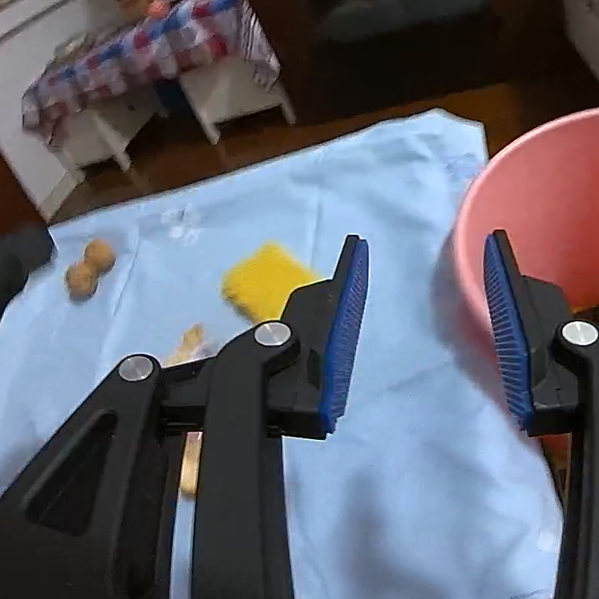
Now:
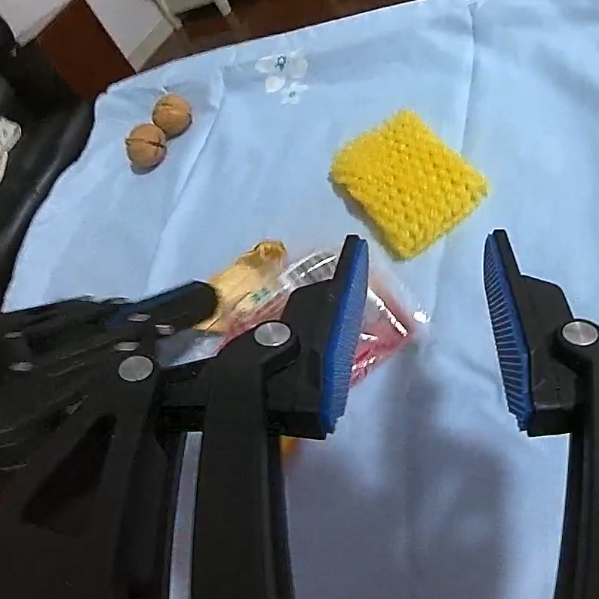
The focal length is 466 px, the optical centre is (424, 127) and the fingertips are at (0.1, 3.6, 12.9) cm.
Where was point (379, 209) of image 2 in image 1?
[260, 310]
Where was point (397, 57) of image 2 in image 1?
[267, 204]
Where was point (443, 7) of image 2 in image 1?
[298, 163]
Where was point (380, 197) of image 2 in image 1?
[260, 302]
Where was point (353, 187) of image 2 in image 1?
[240, 297]
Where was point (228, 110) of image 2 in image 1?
[143, 252]
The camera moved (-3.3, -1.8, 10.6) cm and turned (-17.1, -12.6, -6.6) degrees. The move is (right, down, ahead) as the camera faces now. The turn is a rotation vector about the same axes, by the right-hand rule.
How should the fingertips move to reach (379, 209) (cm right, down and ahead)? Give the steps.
In image 1: (260, 310)
Lens distortion: too large to triangulate
Depth by eye ≈ 22.1 cm
Right of the camera = (x - centre x) * depth / focal length = (379 - 424) * 22.1 / 466 = -2.1 cm
Down from the camera = (y - centre y) * depth / focal length = (209 - 127) * 22.1 / 466 = 3.9 cm
From the fingertips = (right, down, depth) - fingertips = (-2.1, 3.9, 22.1) - (0.1, 3.6, 12.9) = (-2.2, 0.3, 9.2) cm
Is that point where the fingertips would close? no
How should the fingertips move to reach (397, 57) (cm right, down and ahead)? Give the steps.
In image 1: (267, 204)
Lens distortion: too large to triangulate
Depth by eye ≈ 30.8 cm
Right of the camera = (x - centre x) * depth / focal length = (397 - 424) * 30.8 / 466 = -1.8 cm
Down from the camera = (y - centre y) * depth / focal length = (57 - 127) * 30.8 / 466 = -4.6 cm
From the fingertips = (right, down, depth) - fingertips = (-1.8, -4.6, 30.8) - (0.1, 3.6, 12.9) = (-1.9, -8.2, 17.9) cm
Is that point where the fingertips would close? no
